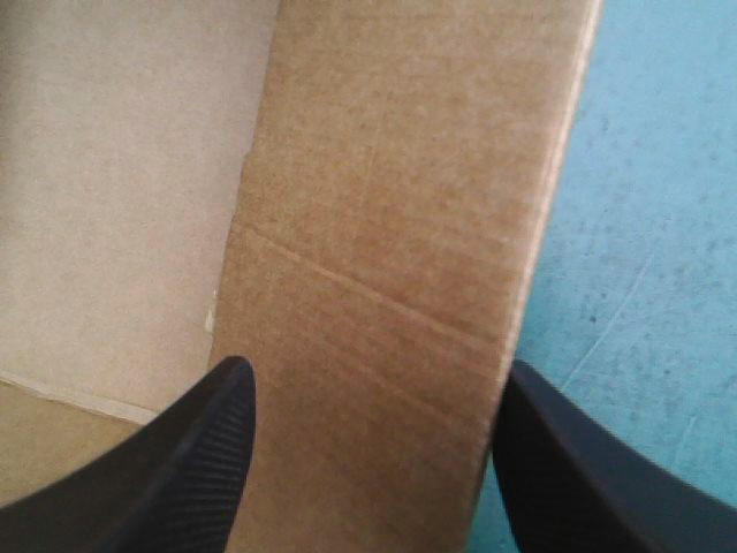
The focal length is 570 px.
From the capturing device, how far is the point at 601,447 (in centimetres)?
8.5

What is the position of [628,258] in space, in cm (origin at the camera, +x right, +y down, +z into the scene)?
(9.4, 0.3, 20.5)

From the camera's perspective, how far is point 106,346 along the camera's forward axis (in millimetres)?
235

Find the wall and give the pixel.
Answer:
(403,230)

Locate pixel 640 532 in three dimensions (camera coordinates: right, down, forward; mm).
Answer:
(30, 31, 63)

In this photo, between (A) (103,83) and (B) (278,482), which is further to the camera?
(A) (103,83)

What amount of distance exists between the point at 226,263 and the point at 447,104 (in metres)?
0.120

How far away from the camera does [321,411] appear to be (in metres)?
0.150

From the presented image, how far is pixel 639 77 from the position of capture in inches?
7.98

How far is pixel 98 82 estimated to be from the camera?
0.229 meters

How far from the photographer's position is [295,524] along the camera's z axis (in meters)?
0.158

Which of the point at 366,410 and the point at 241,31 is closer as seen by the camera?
the point at 366,410

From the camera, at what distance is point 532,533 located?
0.321 ft

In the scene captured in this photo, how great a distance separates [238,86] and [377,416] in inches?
5.67

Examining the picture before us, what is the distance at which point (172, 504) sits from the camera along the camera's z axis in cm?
7.6

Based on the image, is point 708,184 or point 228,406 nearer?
point 228,406

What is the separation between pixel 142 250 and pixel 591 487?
0.652ft

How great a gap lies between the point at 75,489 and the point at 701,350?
203 mm
